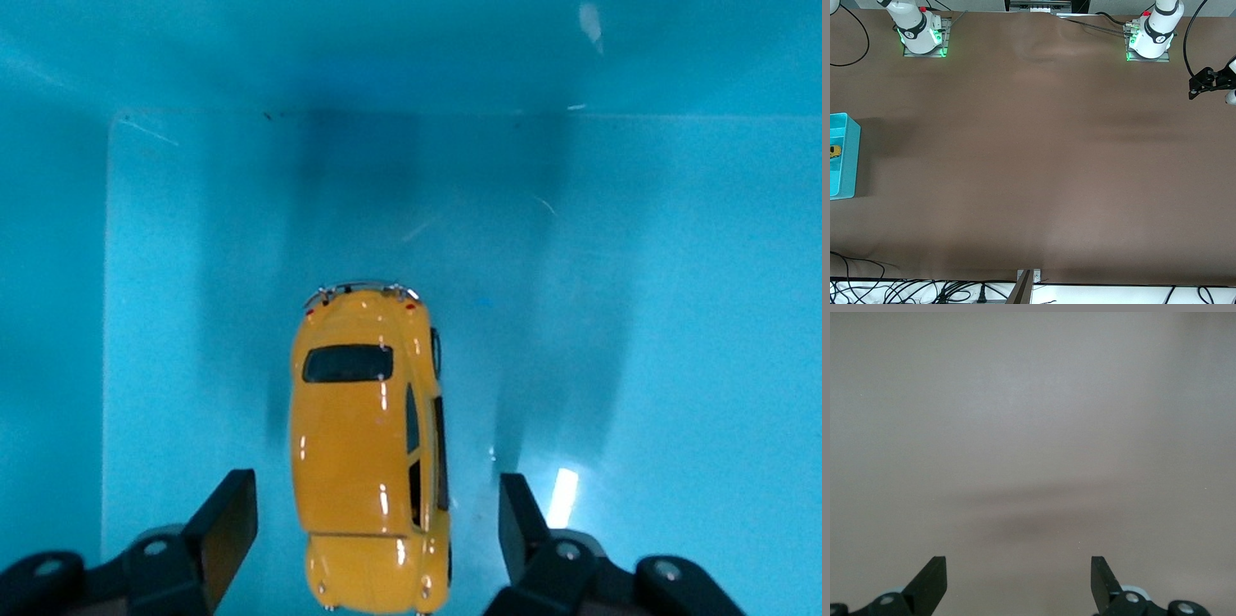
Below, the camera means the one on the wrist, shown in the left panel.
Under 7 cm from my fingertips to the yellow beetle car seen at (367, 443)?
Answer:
yes
